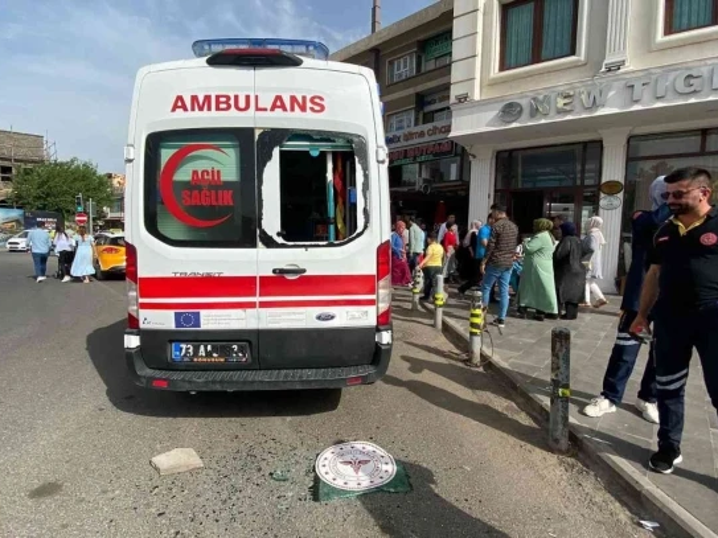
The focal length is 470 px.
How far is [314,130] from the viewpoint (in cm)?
353

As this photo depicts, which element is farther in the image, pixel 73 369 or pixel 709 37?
pixel 709 37

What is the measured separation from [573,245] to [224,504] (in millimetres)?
6588

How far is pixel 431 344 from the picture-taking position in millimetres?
6522

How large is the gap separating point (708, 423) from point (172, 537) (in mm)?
4005

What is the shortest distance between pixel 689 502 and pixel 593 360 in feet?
9.48

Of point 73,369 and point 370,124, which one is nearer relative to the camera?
point 370,124

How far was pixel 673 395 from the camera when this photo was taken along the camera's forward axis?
3086 millimetres

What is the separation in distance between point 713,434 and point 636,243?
1535 millimetres

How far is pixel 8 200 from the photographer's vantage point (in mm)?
36906

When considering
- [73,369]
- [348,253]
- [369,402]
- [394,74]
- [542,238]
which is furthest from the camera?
[394,74]

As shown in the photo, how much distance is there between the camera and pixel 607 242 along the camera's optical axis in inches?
400

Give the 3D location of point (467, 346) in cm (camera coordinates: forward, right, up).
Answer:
(630, 145, -104)

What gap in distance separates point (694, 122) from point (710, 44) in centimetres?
136

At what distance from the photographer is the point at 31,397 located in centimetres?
423

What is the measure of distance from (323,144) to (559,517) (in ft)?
9.64

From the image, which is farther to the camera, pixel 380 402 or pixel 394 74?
pixel 394 74

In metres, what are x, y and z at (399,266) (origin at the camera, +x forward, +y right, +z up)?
(11.10, 0.96, 0.06)

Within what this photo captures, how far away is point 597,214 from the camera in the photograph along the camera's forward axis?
10439mm

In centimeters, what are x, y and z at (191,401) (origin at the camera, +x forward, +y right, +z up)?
(417, -152, -120)

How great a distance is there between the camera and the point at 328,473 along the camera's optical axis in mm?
3036

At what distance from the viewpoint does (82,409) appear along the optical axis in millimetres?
3988

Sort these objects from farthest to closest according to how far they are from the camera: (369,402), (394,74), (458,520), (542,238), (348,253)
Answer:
1. (394,74)
2. (542,238)
3. (369,402)
4. (348,253)
5. (458,520)
